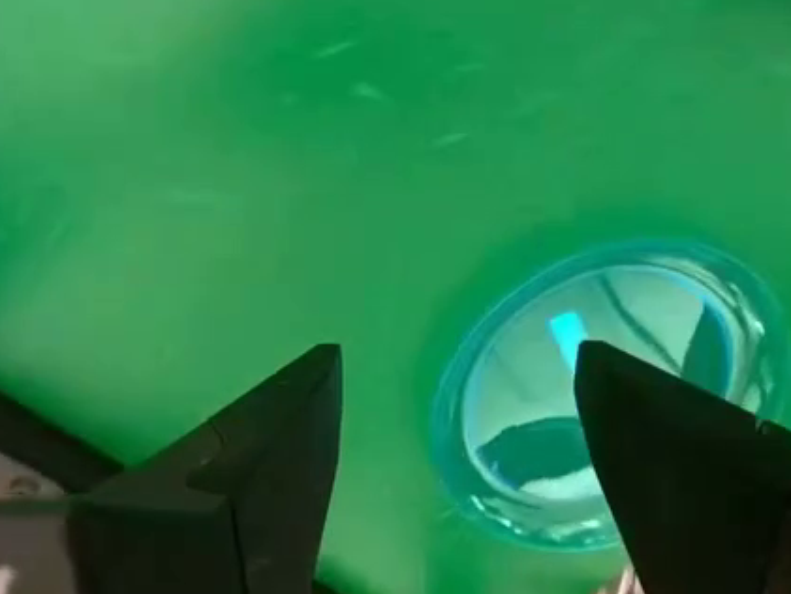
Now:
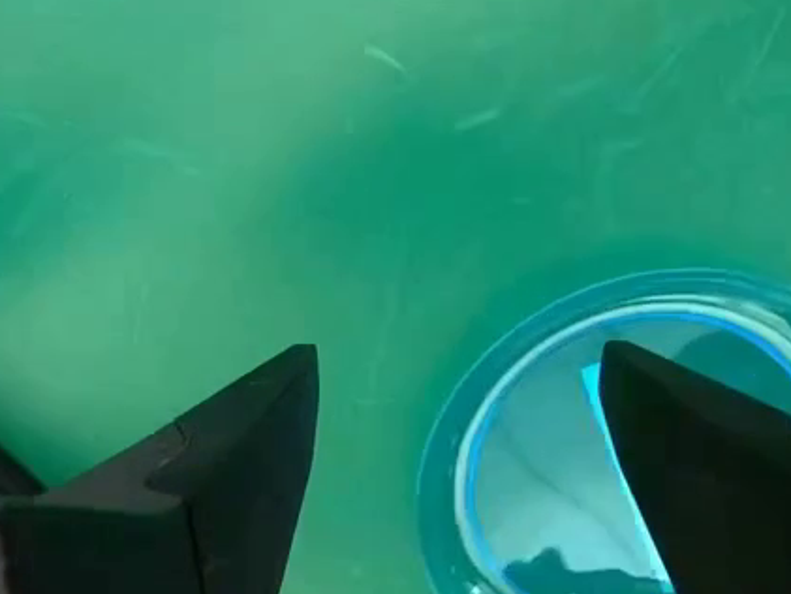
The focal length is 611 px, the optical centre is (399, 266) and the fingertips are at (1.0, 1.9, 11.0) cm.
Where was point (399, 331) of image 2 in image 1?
[398, 310]
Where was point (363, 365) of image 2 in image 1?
[372, 339]
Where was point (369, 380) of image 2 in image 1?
[378, 348]
